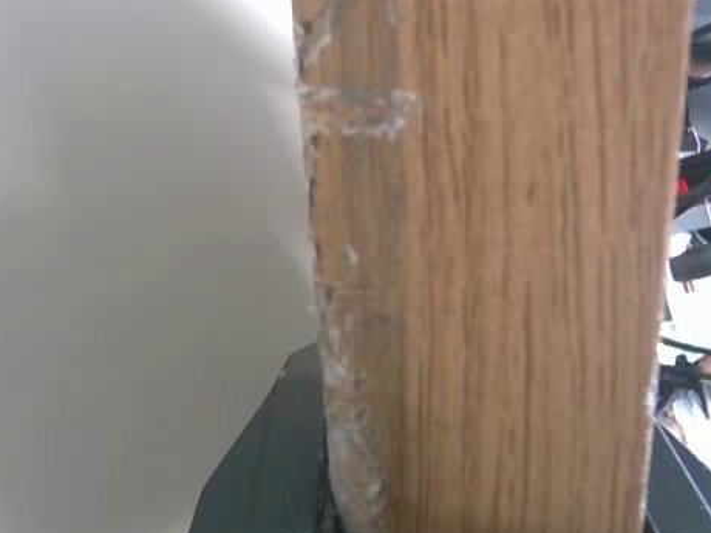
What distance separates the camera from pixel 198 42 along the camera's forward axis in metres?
0.165

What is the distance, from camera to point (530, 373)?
5.7cm

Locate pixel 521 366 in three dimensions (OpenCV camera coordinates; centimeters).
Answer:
(1.6, 0.9, 5.7)

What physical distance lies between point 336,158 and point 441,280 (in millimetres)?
15

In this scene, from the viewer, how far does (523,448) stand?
0.057 meters

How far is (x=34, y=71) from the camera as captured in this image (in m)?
0.128

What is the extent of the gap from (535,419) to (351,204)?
0.088ft

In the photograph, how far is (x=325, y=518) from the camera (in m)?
0.060

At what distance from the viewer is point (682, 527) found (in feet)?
0.193

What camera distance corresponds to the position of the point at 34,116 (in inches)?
4.96

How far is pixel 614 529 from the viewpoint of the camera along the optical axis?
0.187 feet

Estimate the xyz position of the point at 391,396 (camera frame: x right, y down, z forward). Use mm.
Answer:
(3, 12, 58)

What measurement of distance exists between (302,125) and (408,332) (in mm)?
23

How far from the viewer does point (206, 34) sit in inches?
6.61

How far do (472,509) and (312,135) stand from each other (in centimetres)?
3.9

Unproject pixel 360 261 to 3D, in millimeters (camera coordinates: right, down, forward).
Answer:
(1, 0, 58)

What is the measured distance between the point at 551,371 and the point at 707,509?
0.96 inches
